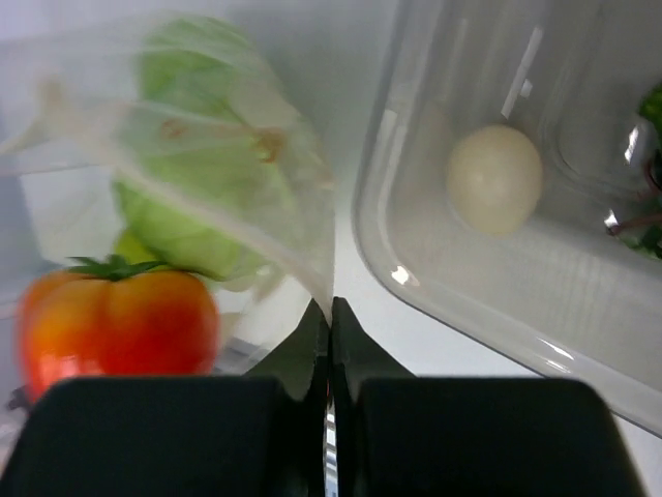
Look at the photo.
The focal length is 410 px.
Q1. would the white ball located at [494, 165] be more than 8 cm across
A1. No

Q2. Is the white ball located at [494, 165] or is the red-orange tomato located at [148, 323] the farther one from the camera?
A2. The white ball

